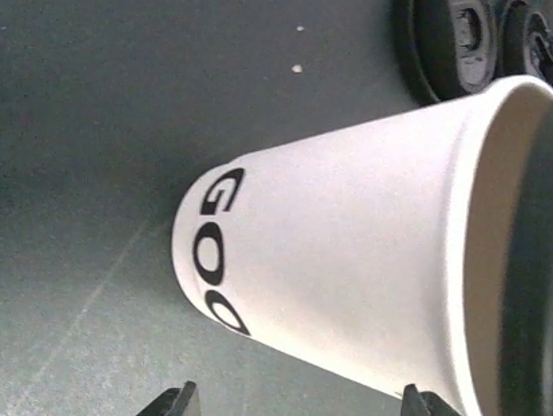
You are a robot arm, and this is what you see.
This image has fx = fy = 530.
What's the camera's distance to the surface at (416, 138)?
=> 11.5 centimeters
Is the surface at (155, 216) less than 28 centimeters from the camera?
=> yes
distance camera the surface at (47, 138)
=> 15.2 centimeters
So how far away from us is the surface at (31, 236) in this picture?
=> 14.8 centimeters
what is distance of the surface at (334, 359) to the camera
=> 12.8 centimeters
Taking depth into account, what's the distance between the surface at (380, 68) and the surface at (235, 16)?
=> 9.4 centimeters
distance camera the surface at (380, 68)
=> 26.7 centimeters
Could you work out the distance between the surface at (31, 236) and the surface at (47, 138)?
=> 2.8 centimeters
